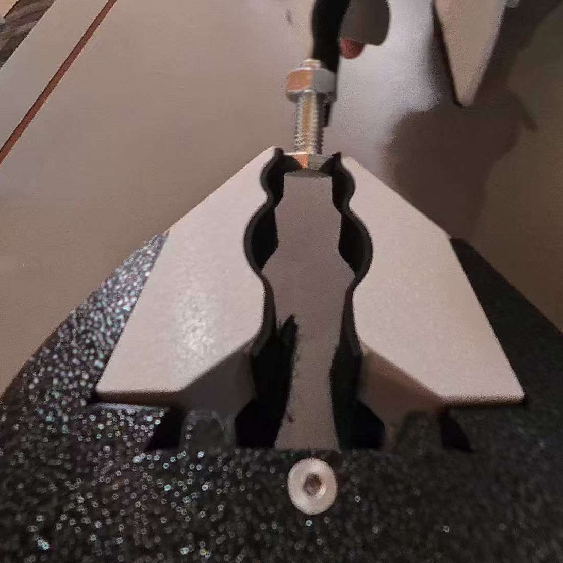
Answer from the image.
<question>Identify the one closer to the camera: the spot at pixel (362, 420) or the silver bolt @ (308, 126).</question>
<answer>The silver bolt @ (308, 126)</answer>
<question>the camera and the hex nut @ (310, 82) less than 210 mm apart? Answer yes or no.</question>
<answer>Yes</answer>
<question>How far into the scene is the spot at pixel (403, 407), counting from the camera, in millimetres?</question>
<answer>Around 72 mm</answer>
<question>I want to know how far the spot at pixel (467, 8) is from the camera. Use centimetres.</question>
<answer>Around 9.7 cm</answer>
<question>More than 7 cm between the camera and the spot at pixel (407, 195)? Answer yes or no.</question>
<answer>Yes</answer>
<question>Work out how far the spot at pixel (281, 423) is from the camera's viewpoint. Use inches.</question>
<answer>Around 6.5 in</answer>
